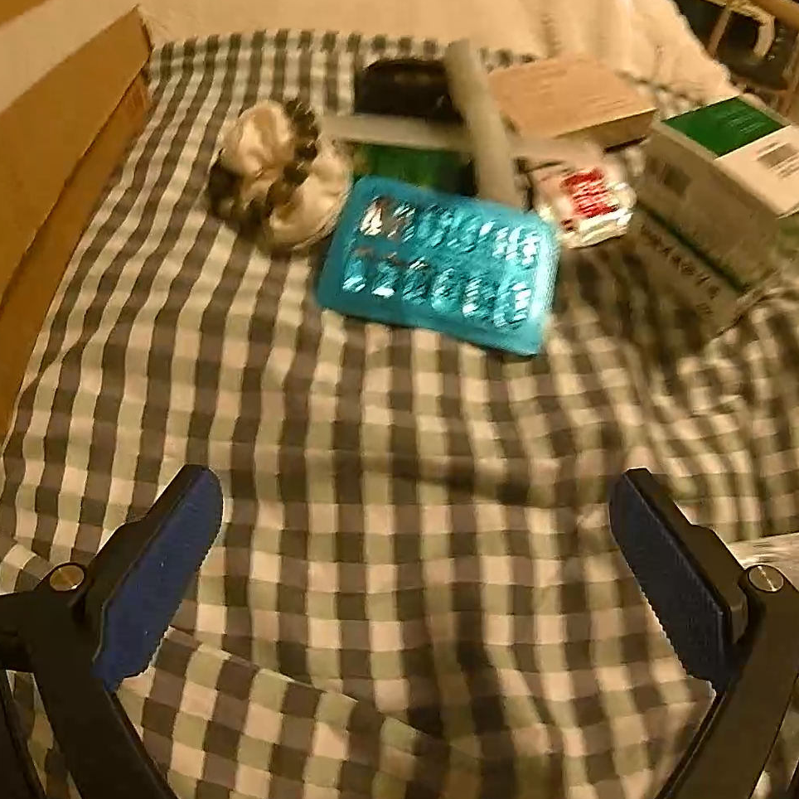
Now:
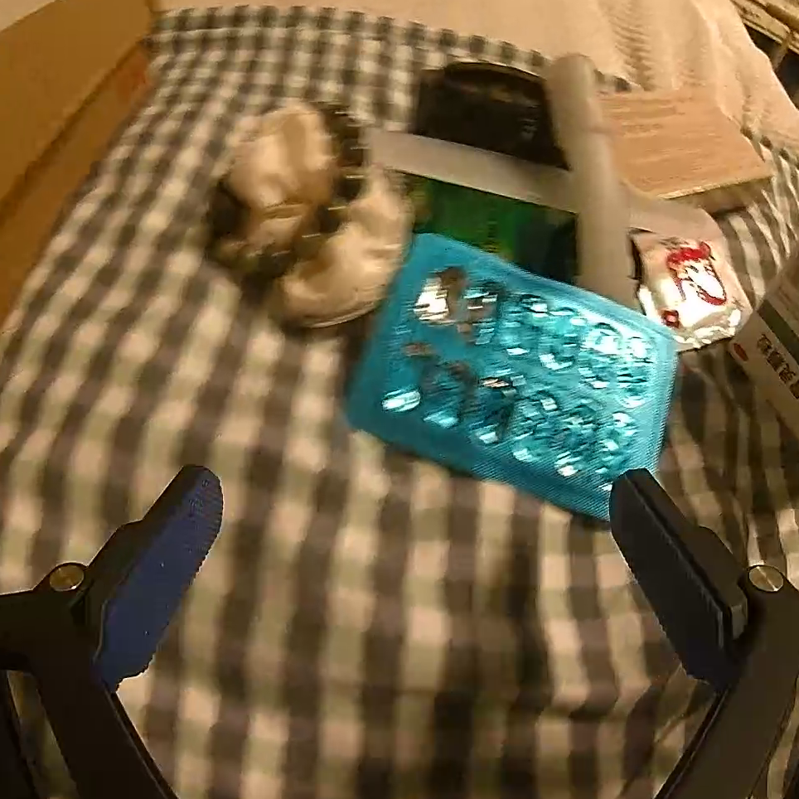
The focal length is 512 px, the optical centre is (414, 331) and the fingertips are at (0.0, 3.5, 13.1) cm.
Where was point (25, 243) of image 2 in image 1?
[75, 217]
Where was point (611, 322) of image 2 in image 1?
[503, 219]
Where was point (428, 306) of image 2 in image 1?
[369, 223]
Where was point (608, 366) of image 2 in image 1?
[503, 248]
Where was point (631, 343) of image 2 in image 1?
[521, 232]
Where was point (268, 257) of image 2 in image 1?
[255, 207]
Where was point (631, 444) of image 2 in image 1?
[526, 299]
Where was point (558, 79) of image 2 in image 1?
[450, 60]
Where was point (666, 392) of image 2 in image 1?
[552, 263]
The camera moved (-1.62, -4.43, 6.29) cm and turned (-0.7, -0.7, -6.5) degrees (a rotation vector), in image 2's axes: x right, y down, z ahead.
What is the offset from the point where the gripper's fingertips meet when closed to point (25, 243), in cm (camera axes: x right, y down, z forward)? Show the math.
Match in image 1: (75, 217)
Lens distortion: too large to triangulate
Depth by eye ≈ 13.9 cm
Right of the camera ≈ -13.6 cm
Down from the camera ≈ -3.1 cm
Offset = (right, down, depth) - fingertips = (-13.6, -3.1, 13.9) - (0.0, 3.5, 13.1) = (-13.6, -6.6, 0.8) cm
Between the fingers? no
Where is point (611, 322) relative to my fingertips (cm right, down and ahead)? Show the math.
Match in image 1: (503, 219)
Lens distortion: small
Without the rotation = (503, 219) rotated by (0.7, 0.7, 6.5) degrees = (522, 223)
Disparity in y = 223 - 322 = -99 px
Pixels from centre = 223 - 331 = -108 px
Depth = (focal length × move down - pixels from centre × move ahead) / disparity = (512 × (-4.43) - (-108) × 6.29) / (-99) = (-2268.16 - (-679.32)) / (-99) = -1588.84 / (-99) = 16.0 cm
Right of the camera ≈ 6.5 cm
Down from the camera ≈ -0.3 cm
Offset = (right, down, depth) - fingertips = (6.5, -0.3, 16.0) - (0.0, 3.5, 13.1) = (6.5, -3.8, 2.9) cm
Between the fingers? no
